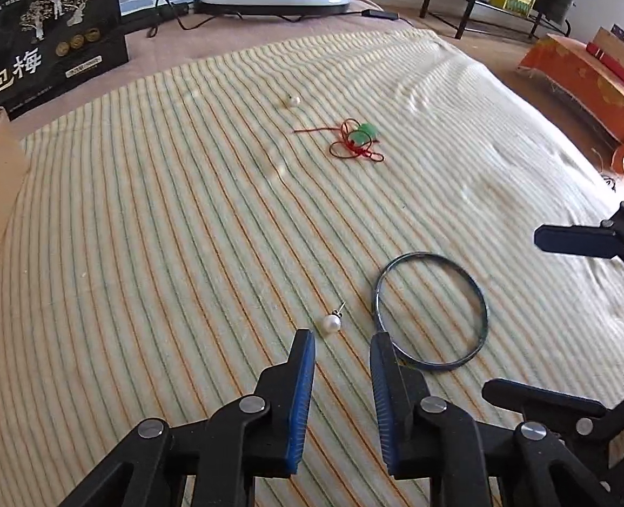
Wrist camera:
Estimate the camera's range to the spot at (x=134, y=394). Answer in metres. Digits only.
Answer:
0.131
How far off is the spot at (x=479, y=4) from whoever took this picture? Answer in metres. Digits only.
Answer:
1.300
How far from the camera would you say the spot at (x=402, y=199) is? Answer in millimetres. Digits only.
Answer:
215
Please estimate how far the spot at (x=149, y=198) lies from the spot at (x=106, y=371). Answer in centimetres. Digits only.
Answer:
10.8
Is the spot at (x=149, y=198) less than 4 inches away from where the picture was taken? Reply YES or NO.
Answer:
NO.
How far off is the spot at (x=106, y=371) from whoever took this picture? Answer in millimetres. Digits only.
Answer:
134
